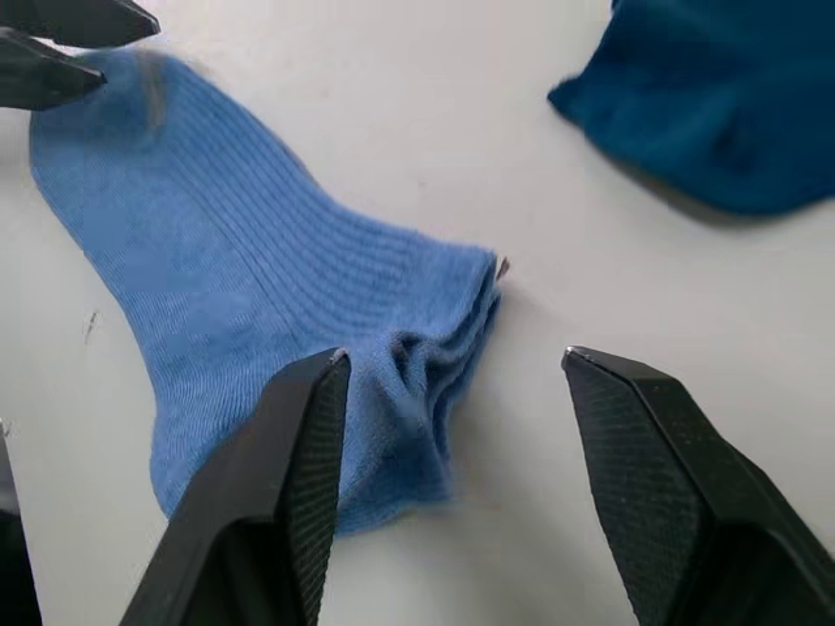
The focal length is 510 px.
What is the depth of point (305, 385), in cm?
7.5
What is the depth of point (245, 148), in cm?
18.5
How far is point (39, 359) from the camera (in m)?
0.19
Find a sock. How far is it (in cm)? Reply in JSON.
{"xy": [239, 273], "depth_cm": 16.3}
